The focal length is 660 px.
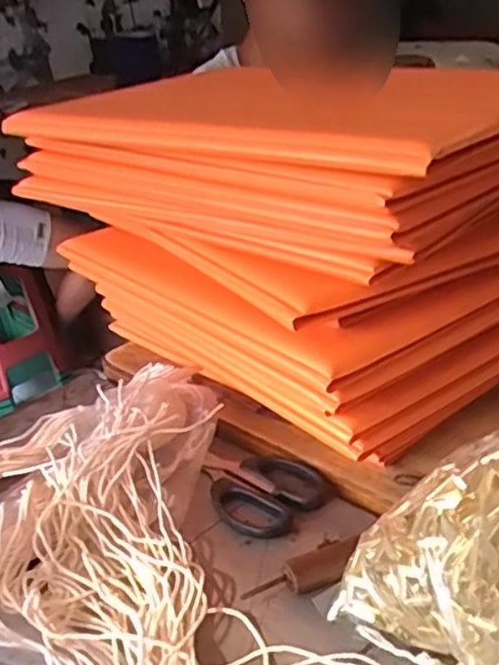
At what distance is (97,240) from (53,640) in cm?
37.0

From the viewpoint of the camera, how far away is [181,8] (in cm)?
256.9

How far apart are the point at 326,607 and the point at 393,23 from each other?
0.892 m

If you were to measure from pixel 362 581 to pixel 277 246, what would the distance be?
0.201m

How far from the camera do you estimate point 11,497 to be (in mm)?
428

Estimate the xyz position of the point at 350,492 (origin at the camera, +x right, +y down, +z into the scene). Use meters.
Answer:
(0.071, 0.112, 0.454)

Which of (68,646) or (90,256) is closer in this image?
(68,646)

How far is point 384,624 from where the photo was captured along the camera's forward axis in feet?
1.143

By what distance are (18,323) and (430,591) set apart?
215.7 centimetres

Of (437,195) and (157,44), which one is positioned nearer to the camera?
(437,195)

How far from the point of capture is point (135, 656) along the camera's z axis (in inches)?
12.93

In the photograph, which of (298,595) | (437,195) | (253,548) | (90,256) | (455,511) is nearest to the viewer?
(455,511)

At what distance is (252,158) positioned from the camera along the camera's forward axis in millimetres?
363

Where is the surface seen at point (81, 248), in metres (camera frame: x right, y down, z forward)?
(-0.154, -0.076, 0.612)

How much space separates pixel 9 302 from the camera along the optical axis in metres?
2.134

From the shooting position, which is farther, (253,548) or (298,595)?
(253,548)

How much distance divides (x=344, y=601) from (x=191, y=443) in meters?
0.188

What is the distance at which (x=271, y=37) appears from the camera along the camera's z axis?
1.003 meters

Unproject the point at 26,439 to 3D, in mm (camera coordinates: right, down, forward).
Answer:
(-178, 85, 515)

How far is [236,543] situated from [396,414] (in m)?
0.135

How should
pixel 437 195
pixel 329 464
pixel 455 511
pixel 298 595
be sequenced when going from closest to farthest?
pixel 455 511, pixel 437 195, pixel 298 595, pixel 329 464

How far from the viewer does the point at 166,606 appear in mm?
359

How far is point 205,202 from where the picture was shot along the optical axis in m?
0.421
